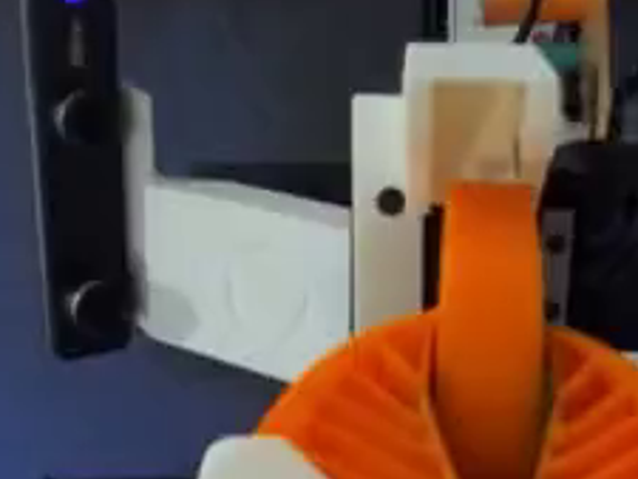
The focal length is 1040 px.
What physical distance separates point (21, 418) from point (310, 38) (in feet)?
3.47

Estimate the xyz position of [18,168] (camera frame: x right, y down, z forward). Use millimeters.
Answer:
(-670, -158, 2492)

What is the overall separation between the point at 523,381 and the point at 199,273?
21.1 centimetres

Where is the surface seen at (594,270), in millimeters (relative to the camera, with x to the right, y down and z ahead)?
(100, 11, 368)

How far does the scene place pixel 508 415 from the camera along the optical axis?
0.470 feet

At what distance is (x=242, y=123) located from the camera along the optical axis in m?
2.41

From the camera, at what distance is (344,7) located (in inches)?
95.78

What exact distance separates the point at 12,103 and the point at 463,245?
2.50 m

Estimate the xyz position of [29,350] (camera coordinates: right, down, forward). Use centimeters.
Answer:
(-62.4, 24.6, 239.0)

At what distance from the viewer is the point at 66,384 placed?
7.742 ft

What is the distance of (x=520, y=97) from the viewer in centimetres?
23.0

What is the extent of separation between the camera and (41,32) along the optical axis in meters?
0.34

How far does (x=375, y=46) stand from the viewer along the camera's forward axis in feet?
7.86

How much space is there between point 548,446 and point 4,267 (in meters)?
2.42

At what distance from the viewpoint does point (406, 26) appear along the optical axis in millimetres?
2394

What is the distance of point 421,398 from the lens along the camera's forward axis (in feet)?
0.46
